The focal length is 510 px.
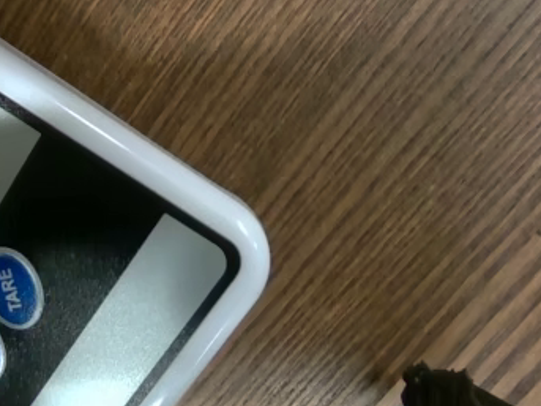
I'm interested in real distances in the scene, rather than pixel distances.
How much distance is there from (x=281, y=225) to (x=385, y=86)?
0.03 metres

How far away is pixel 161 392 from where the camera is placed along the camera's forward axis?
93 mm

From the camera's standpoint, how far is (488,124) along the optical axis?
0.342 feet

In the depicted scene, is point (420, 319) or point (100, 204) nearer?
point (100, 204)

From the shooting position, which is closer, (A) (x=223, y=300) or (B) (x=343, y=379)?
(A) (x=223, y=300)

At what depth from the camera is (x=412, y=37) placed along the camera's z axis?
0.329ft

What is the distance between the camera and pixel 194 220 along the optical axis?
8.5cm

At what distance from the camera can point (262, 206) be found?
0.341ft

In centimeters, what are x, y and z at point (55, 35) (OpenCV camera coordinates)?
(-4.2, -3.3, 9.4)

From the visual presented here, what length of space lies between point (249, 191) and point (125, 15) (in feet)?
0.14

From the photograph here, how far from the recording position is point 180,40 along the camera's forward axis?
97 millimetres

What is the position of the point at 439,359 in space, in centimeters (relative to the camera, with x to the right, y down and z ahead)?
(3.4, 3.2, 11.3)

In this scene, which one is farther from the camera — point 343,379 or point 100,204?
point 343,379

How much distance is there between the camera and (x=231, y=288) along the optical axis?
8.9 cm

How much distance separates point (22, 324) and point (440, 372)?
7.6 centimetres

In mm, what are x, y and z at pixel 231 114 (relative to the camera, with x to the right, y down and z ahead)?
(-8, -17, 100)

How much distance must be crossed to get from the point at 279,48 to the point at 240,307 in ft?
0.16

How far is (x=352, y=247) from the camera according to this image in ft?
0.35

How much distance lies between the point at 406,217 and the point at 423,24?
3.6cm

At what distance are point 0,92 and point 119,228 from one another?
0.03 meters

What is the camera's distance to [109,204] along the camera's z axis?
0.08 meters
